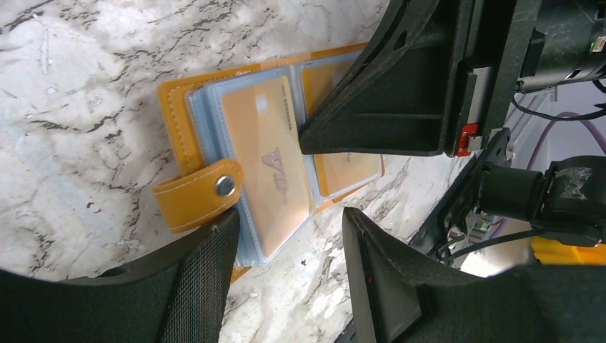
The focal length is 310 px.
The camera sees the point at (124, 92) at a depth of 13.1 cm.
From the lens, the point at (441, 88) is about 15.3 cm away.
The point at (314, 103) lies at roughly 19.2 cm from the camera.
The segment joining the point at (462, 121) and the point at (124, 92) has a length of 15.5 cm.
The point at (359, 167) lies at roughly 22.7 cm from the camera.
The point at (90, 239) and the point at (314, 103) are 13.6 cm apart.
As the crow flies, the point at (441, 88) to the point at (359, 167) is 8.7 cm.
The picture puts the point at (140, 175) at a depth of 14.1 cm.
